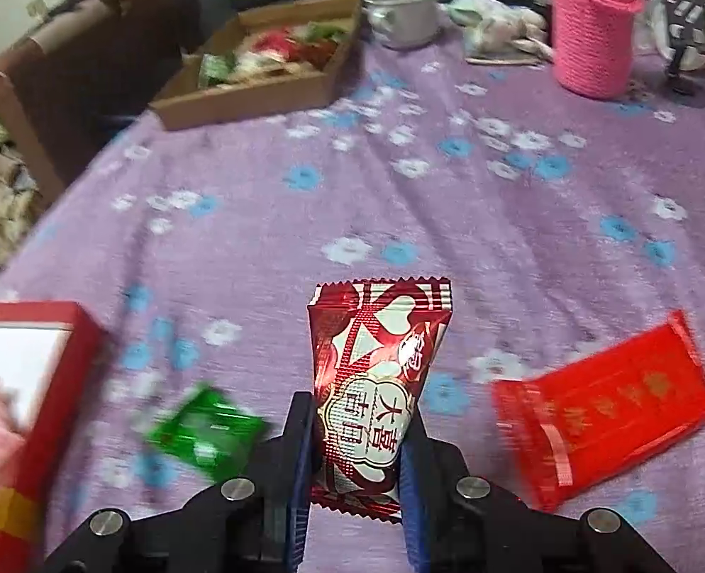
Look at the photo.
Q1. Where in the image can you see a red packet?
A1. 605,408

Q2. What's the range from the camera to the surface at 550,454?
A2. The distance between the lens and the surface at 550,454 is 15.7 centimetres.

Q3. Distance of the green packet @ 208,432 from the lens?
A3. The distance between the lens and the green packet @ 208,432 is 18.8 centimetres.

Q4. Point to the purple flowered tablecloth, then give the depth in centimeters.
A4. 481,230, 25.3 centimetres

